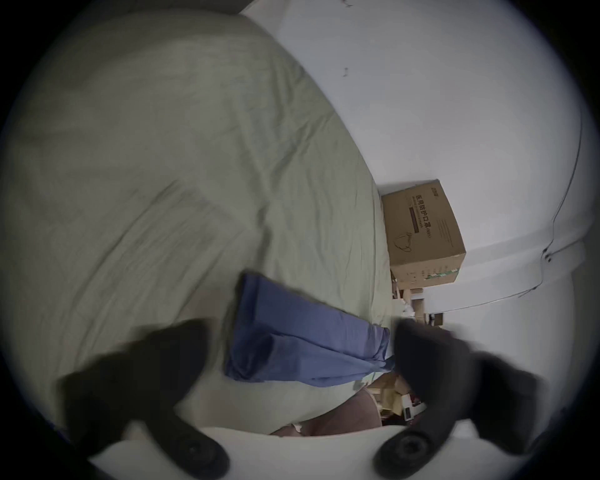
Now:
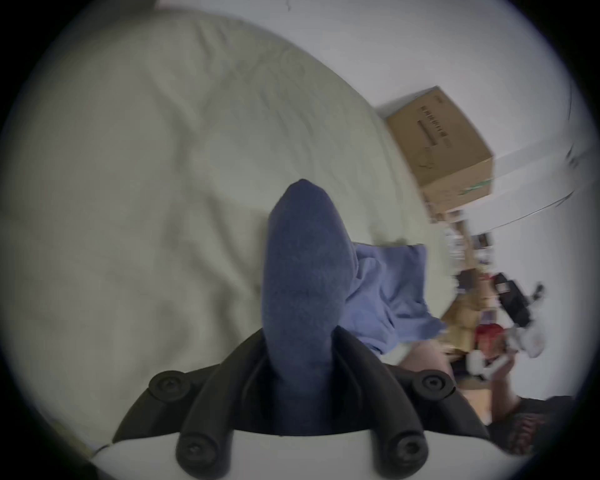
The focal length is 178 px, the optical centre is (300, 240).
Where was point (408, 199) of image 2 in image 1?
[379, 275]
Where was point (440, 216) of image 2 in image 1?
[401, 292]
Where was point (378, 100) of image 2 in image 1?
[383, 179]
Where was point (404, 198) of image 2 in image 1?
[376, 274]
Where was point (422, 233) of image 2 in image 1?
[383, 307]
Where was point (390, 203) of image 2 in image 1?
[364, 278]
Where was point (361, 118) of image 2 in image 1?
[365, 199]
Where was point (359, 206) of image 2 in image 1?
[344, 279]
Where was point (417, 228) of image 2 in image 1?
[379, 300]
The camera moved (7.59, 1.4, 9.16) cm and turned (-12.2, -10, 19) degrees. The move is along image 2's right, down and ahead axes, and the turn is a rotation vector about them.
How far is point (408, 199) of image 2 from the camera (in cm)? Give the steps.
Match in image 1: (379, 275)
Lens distortion: too large to triangulate
Depth ≈ 52.7 cm
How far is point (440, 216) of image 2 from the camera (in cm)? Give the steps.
Match in image 1: (401, 292)
Lens distortion: too large to triangulate
Depth ≈ 110.8 cm
